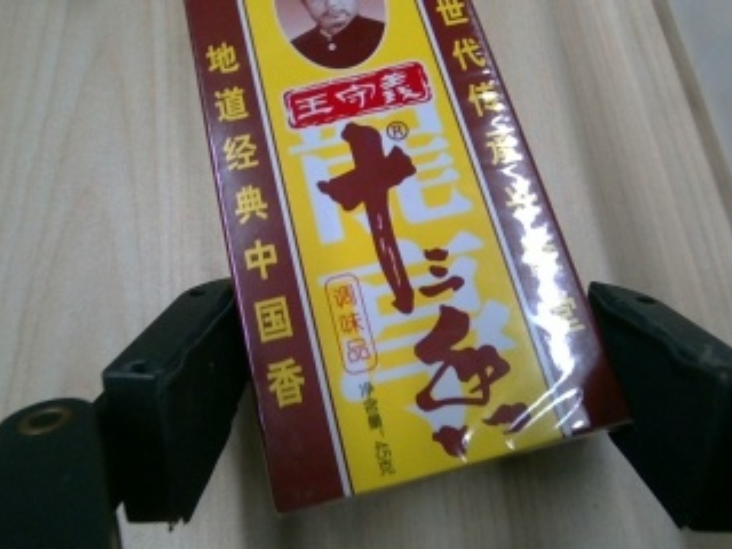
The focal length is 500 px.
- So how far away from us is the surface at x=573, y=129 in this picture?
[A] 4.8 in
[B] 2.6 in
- A
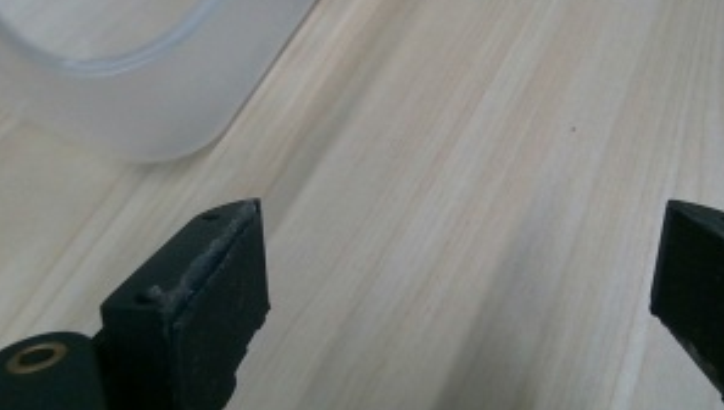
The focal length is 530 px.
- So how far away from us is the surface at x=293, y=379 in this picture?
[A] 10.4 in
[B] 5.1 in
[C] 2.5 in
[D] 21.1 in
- B
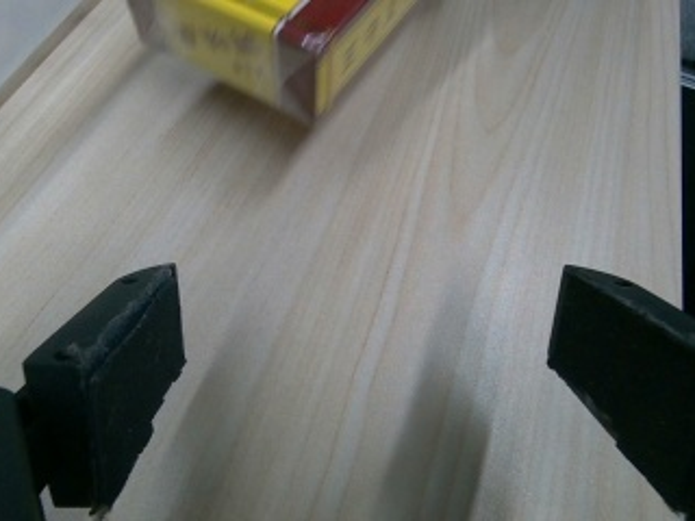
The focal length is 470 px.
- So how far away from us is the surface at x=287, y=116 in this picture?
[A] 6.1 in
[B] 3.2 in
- A
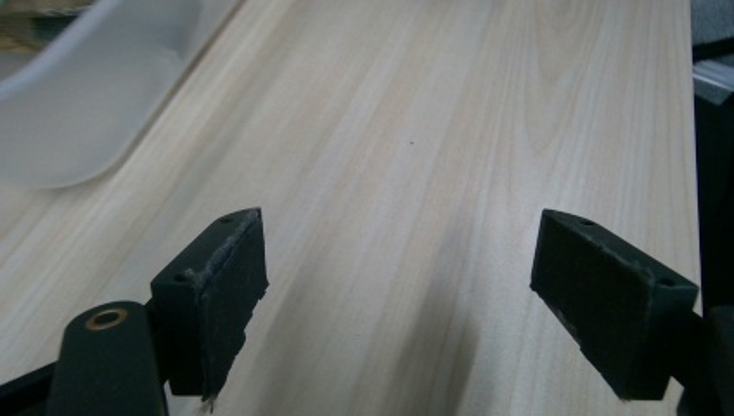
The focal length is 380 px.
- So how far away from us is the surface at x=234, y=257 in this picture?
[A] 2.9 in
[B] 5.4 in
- A
